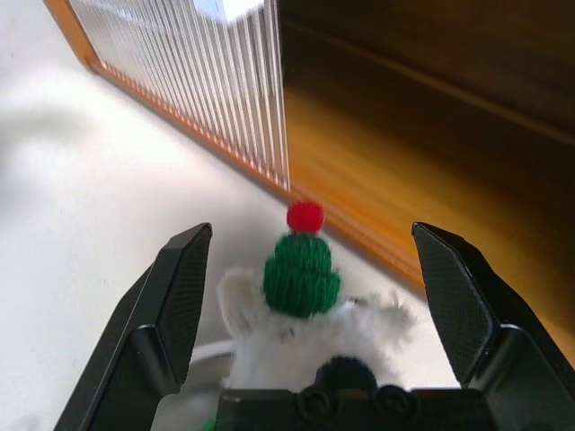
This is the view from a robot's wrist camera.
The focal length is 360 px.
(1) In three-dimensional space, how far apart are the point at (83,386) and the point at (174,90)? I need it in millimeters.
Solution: About 248 mm.
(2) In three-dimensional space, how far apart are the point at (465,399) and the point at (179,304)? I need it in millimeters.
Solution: About 60 mm.
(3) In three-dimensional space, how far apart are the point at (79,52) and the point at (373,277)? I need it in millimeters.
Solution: About 340 mm.
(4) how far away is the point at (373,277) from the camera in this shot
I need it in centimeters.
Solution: Estimated at 20.6 cm.
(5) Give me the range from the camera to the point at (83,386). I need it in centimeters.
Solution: It's roughly 6.0 cm from the lens.
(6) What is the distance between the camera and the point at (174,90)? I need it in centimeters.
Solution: Roughly 27.0 cm.
